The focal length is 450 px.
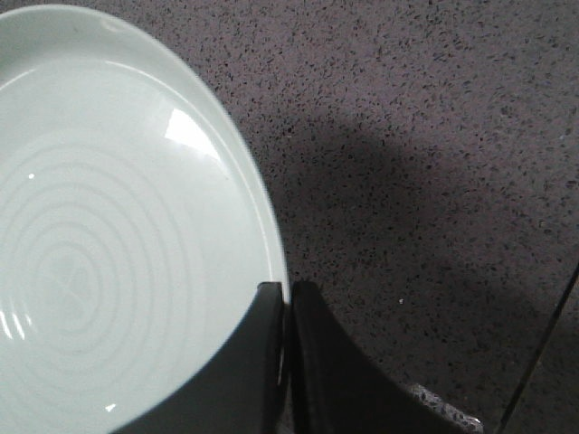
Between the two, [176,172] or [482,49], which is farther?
[482,49]

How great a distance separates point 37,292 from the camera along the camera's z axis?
0.157 metres

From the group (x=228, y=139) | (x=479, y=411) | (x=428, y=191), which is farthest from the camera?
(x=428, y=191)

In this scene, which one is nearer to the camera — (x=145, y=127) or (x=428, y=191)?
(x=145, y=127)

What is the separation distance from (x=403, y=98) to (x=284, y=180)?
0.083m

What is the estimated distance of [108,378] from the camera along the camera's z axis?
5.75 inches

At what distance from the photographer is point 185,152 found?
0.141 m

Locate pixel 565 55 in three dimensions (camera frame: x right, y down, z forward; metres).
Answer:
(0.132, -0.070, 0.213)

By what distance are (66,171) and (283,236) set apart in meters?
0.132

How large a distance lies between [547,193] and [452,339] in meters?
0.080

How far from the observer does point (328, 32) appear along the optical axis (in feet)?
0.927

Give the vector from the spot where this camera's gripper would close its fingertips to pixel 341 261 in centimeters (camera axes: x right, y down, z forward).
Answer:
(2.9, 0.2, 12.0)

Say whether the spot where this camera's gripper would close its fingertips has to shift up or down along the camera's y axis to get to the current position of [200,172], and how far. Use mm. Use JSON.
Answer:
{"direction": "up", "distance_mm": 39}

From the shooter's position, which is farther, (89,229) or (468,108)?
(468,108)

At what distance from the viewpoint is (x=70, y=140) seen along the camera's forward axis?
0.508 feet

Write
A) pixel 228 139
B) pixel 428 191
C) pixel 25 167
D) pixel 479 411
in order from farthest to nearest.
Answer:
pixel 428 191, pixel 479 411, pixel 25 167, pixel 228 139

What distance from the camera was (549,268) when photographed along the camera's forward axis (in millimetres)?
197

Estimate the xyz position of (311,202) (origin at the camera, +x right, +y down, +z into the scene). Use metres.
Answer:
(0.014, 0.000, 0.259)

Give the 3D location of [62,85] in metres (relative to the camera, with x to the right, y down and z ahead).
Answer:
(-0.078, -0.041, 0.156)

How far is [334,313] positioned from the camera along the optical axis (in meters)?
0.235

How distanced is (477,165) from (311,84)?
11.2 cm

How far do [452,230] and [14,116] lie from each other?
193 mm

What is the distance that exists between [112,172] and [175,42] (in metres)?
0.229

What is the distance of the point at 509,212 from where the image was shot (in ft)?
0.690

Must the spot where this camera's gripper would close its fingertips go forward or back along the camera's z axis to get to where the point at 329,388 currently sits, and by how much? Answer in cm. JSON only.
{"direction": "back", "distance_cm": 5.1}

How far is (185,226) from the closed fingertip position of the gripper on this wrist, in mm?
44

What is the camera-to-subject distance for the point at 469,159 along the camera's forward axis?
22.4 centimetres
